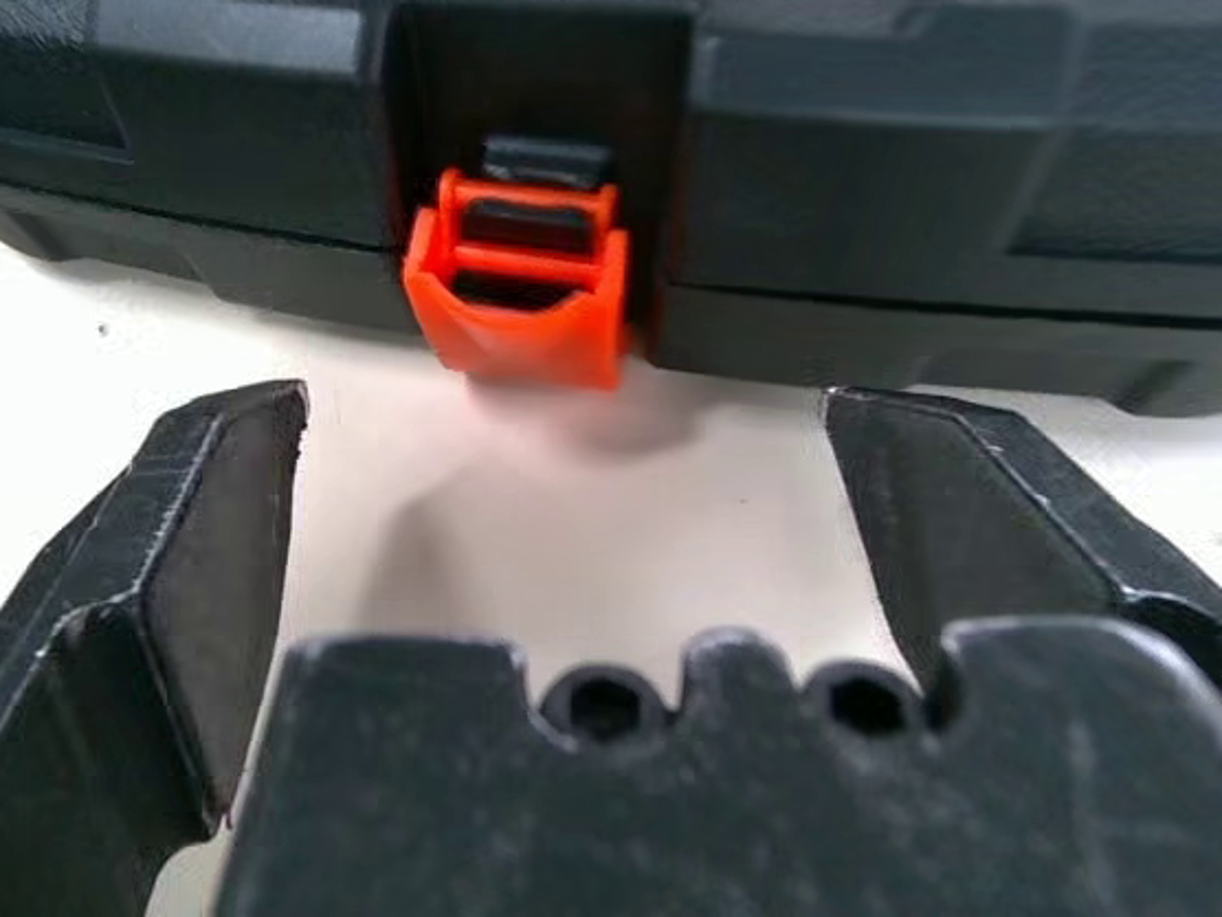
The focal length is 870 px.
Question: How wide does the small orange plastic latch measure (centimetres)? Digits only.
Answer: 2.7

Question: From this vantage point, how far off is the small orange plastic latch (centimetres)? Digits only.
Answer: 10.8

